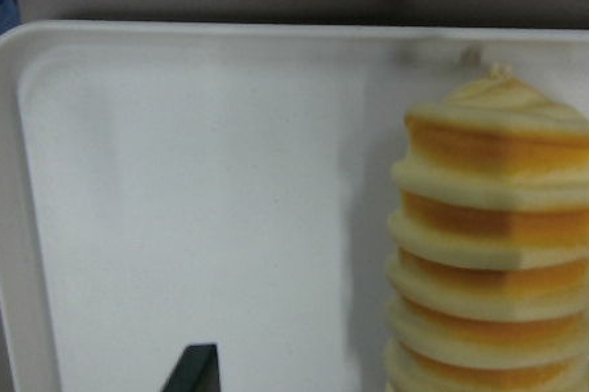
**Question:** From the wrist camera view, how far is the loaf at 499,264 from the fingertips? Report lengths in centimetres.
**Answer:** 3.5

